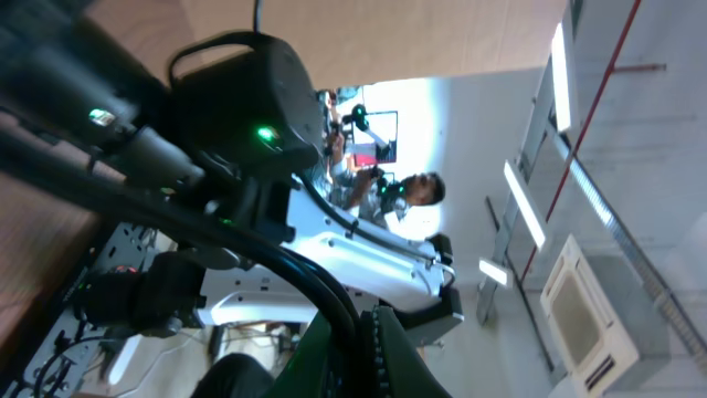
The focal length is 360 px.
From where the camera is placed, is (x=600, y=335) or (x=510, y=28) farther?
(x=600, y=335)

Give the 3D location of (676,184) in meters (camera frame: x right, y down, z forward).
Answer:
(2.250, -0.109, 2.494)

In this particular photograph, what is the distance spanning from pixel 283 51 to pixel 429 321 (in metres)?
0.286

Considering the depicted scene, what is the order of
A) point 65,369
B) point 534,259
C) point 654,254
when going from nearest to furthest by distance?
point 65,369 < point 654,254 < point 534,259

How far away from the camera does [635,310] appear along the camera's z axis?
2573mm

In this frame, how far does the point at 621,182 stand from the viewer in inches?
114.44

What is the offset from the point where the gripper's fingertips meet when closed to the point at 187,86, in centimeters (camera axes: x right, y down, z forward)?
(-8.5, -9.1, 8.5)

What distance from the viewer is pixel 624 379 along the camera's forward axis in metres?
2.456

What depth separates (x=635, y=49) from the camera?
2.621m

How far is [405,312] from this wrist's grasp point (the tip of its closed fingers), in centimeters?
29.7

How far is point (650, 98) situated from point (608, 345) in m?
1.785

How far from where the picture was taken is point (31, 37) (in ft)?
0.450

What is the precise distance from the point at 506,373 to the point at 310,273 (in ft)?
16.071

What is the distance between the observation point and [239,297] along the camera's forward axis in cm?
38.6

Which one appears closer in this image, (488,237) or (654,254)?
(654,254)

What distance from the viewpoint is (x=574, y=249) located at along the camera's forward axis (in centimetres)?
273.0

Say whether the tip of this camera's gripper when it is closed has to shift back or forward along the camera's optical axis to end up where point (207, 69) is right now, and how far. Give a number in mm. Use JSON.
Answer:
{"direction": "forward", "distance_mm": 86}

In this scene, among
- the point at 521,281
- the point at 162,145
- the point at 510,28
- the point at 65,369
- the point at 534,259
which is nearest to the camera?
the point at 162,145

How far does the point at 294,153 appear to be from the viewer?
194 mm

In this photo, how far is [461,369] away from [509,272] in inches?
56.13

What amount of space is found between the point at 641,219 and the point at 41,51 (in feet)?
11.669

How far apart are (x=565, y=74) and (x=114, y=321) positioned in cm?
332.9

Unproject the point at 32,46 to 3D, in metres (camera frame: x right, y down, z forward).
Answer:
(-0.128, -0.060, 0.141)

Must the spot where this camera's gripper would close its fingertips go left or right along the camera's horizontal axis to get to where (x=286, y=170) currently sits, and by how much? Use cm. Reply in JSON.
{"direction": "left", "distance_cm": 4.0}

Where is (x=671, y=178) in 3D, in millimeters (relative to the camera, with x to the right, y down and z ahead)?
(2237, -149, 2523)

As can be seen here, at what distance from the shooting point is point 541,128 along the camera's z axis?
3.566 m
